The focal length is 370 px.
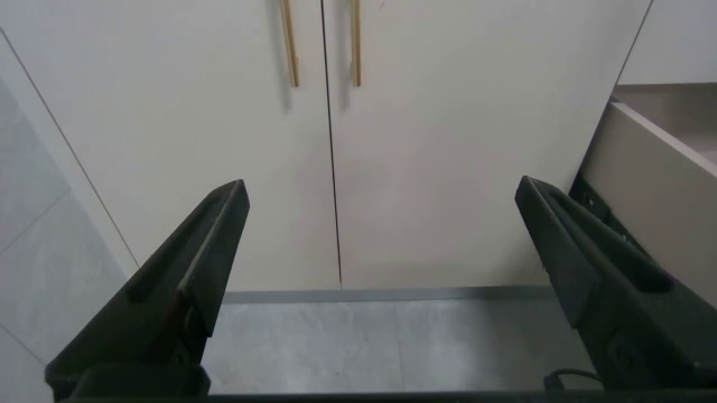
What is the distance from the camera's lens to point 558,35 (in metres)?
0.47

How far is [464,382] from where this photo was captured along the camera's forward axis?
0.74m

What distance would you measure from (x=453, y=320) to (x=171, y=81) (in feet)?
2.43

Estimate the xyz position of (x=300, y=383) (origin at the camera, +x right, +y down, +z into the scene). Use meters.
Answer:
(-0.115, 0.363, 0.743)

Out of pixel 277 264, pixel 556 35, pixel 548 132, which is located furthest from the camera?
pixel 277 264

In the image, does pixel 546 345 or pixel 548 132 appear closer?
pixel 548 132

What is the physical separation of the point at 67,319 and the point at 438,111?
0.67 metres

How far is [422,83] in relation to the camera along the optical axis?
503 millimetres

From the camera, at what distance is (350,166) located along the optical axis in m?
0.59

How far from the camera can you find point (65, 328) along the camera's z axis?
0.57m

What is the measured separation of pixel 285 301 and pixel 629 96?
2.623ft

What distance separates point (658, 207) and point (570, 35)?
253mm

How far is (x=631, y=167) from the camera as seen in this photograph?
50.6cm

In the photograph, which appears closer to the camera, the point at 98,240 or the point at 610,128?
the point at 610,128

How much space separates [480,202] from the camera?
0.64 metres

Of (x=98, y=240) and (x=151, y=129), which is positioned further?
(x=98, y=240)

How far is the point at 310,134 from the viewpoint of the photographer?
1.799 feet

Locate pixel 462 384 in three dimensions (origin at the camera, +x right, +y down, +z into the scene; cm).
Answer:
(21.3, 35.9, 73.0)

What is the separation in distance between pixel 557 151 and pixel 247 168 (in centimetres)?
49.8

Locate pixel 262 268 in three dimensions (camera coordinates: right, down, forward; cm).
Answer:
(-19.0, 12.3, 73.3)

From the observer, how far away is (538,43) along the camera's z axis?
47.2 centimetres

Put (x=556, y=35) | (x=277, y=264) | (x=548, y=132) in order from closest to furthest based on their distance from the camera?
(x=556, y=35)
(x=548, y=132)
(x=277, y=264)

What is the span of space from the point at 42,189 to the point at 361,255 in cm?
52.9
